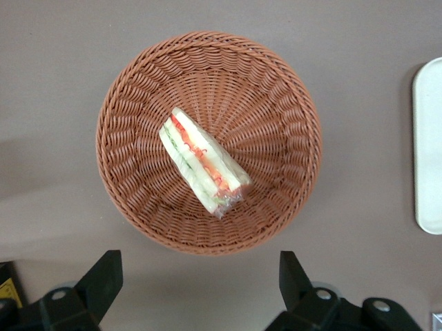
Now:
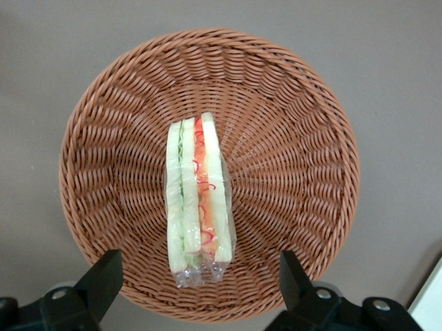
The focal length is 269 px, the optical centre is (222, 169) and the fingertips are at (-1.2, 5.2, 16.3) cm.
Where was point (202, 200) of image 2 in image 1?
[203, 162]
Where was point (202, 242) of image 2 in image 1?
[217, 185]
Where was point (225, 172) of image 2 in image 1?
[207, 137]
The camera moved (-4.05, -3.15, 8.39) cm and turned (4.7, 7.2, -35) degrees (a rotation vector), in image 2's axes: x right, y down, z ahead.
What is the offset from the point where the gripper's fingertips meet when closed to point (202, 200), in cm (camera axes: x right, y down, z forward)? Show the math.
Same point in image 1: (203, 162)
Lens distortion: small
With the camera's turn undone = (203, 162) rotated by (-4.7, -7.2, 35) degrees = (172, 163)
Parallax in y = 163 − 200 = -37 px
Pixels from centre = 163 − 169 = -6 px
Depth = (focal length × move down − pixels from centre × move ahead) / parallax = (269 × (-3.15) − (-6) × 8.39) / (-37) = (-847.35 − (-50.34)) / (-37) = -797.01 / (-37) = 21.5 cm
Right of the camera = (x − centre x) × depth / focal length = (202 − 222) × 21.5 / 269 = -1.6 cm
Down from the camera = (y − centre y) × depth / focal length = (200 − 169) × 21.5 / 269 = 2.5 cm
From the fingertips = (right, down, depth) − fingertips = (-1.6, 2.5, 21.5) − (-1.2, 5.2, 16.3) = (-0.4, -2.7, 5.2) cm
Between the fingers? no
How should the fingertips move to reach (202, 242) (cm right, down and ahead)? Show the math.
Same point in image 1: (217, 185)
Lens distortion: small
With the camera's turn undone = (217, 185) rotated by (-4.7, -7.2, 35) degrees = (170, 190)
Parallax in y = 190 − 242 = -52 px
Pixels from centre = 190 − 169 = 21 px
Depth = (focal length × move down − pixels from centre × move ahead) / parallax = (269 × (-3.15) − 21 × 8.39) / (-52) = (-847.35 − 176.19) / (-52) = -1023.54 / (-52) = 19.7 cm
Right of the camera = (x − centre x) × depth / focal length = (202 − 222) × 19.7 / 269 = -1.5 cm
Down from the camera = (y − centre y) × depth / focal length = (242 − 169) × 19.7 / 269 = 5.3 cm
From the fingertips = (right, down, depth) − fingertips = (-1.5, 5.3, 19.7) − (-1.2, 5.2, 16.3) = (-0.3, 0.1, 3.4) cm
Between the fingers? no
